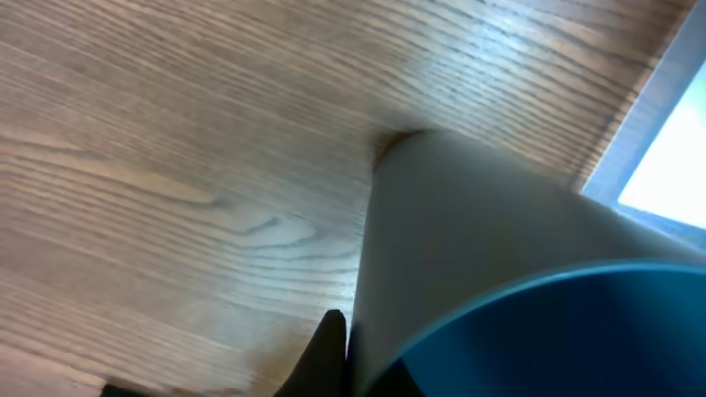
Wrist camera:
distance from camera to the spot at pixel <180, 138>? Answer in centimetres. Digits only. Answer: 22.3
Guess how far the spot at pixel <447, 116> is from the lens. Answer in centimetres. Digits only. Answer: 20.7
Camera-to-spot at pixel <137, 67> range? Answer in centimetres. Digits only. Answer: 20.9
Give me the range from the camera to the spot at pixel <308, 128>. Answer in centimetres. Digits only. Answer: 21.5
